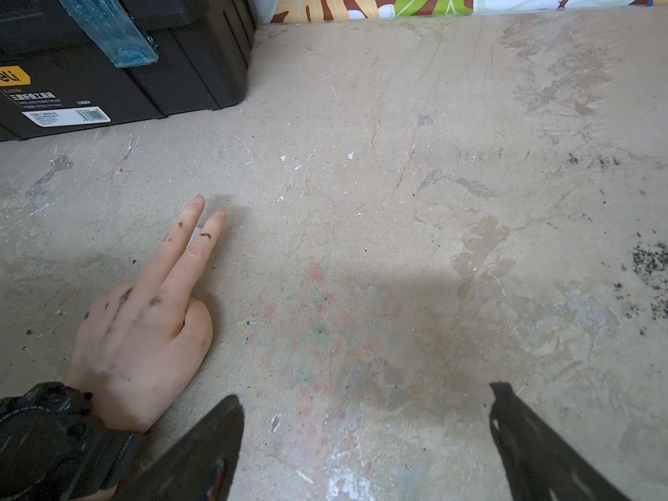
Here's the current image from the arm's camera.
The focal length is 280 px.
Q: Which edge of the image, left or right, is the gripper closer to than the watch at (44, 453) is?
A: right
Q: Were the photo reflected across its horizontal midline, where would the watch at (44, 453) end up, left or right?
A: left
